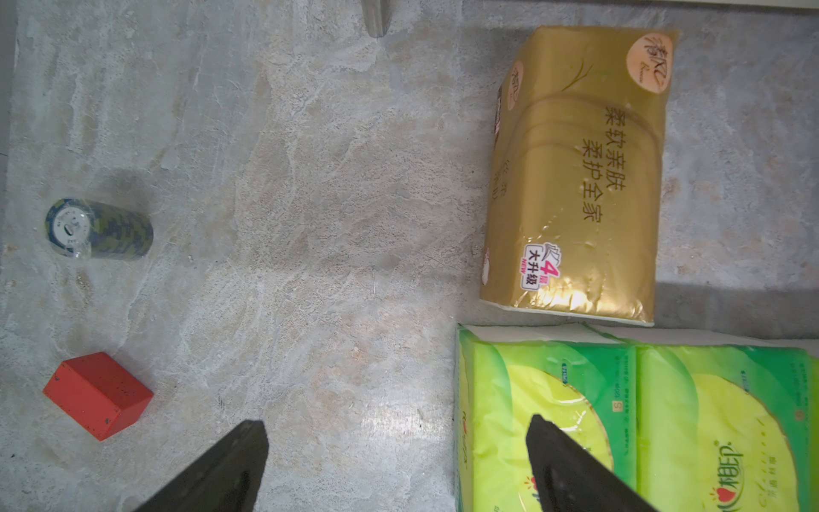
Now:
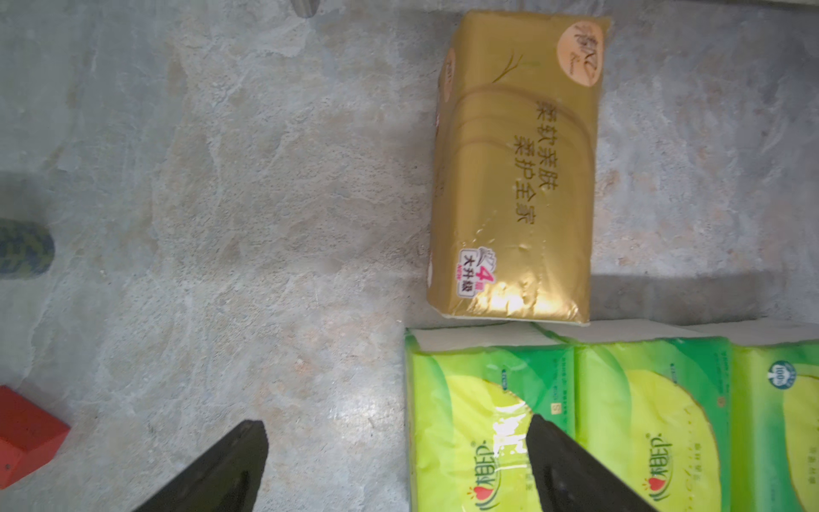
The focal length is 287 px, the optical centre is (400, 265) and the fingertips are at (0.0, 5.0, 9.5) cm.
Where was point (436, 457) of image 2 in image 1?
[494, 443]
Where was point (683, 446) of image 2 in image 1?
[756, 458]
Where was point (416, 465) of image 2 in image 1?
[473, 451]
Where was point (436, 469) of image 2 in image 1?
[494, 455]
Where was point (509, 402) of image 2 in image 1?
[570, 396]
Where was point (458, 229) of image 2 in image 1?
[524, 225]
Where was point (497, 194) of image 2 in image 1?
[564, 193]
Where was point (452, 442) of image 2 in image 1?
[511, 430]
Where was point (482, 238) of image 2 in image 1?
[547, 234]
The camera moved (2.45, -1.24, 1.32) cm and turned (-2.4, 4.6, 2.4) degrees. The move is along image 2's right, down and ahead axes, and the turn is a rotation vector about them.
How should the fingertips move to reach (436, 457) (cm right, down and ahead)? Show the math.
Match in image 1: (494, 443)
Lens distortion: small
With the camera's turn undone = (494, 443) rotated by (2.4, -4.6, -2.4) degrees = (474, 420)
Shift in x = 474 − 436 = 38 px
Pixels from centre = 474 − 400 = 74 px
Depth = (focal length × move right − pixels from centre × move ahead) ÷ shift = (287 × 2.45 − 74 × 1.32) ÷ 38 = (703.15 − 97.68) ÷ 38 = 605.47 ÷ 38 = 15.9 cm
Right of the camera ≈ 2.0 cm
Down from the camera ≈ 9.9 cm
Offset = (right, down, depth) − fingertips = (2.0, 9.9, 15.9) − (0.0, 5.0, 9.5) = (2.0, 4.9, 6.4) cm
If I closed now, would that point be between the fingertips? no
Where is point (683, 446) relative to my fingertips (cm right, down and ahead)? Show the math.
Match in image 1: (756, 458)
Lens distortion: small
With the camera's turn undone = (756, 458) rotated by (2.4, -4.6, -2.4) degrees = (702, 412)
Shift in y = 412 − 446 = -34 px
Pixels from centre = 412 − 265 = 147 px
Depth = (focal length × move down − pixels from centre × move ahead) ÷ shift = (287 × (-1.24) − 147 × 1.32) ÷ (-34) = (-355.88 − 194.04) ÷ (-34) = -549.92 ÷ (-34) = 16.2 cm
Right of the camera ≈ 16.1 cm
Down from the camera ≈ 9.6 cm
Offset = (right, down, depth) − fingertips = (16.1, 9.6, 16.2) − (0.0, 5.0, 9.5) = (16.1, 4.6, 6.7) cm
If I closed now, would that point be between the fingertips? no
